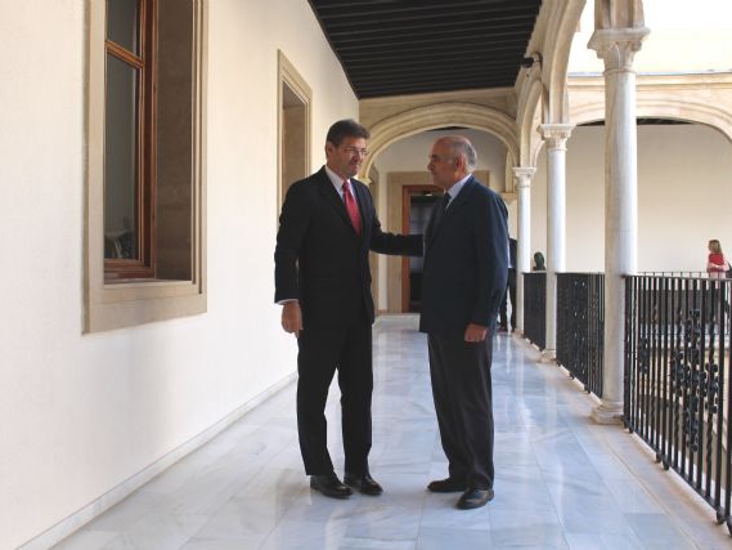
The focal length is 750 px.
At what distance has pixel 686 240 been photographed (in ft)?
51.0

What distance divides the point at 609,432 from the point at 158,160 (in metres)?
3.09

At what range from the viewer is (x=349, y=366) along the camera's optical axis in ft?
10.9

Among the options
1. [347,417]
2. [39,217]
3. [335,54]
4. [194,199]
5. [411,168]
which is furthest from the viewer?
[411,168]

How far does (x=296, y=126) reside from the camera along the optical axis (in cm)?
750

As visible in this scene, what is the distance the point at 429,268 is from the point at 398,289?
12703 millimetres

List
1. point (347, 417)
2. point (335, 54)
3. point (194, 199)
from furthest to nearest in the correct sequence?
point (335, 54) > point (194, 199) > point (347, 417)

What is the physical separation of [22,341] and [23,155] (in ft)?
2.03

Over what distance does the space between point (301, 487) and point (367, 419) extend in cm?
43

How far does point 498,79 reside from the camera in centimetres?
1135

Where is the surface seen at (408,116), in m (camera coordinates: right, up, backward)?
(0.69, 2.56, -12.21)

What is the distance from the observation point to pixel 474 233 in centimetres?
310

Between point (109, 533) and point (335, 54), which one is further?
point (335, 54)

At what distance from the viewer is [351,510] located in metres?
3.07

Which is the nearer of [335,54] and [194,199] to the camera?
[194,199]

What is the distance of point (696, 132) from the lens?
619 inches

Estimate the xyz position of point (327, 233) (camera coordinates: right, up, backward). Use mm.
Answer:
(-165, 176, -3216)

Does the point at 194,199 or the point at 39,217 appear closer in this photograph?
the point at 39,217

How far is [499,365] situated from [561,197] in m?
1.93

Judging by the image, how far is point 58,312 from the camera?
2.69m

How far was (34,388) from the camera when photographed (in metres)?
2.52

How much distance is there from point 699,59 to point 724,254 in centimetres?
464

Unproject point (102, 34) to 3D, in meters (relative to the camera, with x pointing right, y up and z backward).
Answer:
(-1.06, 0.97, -3.02)
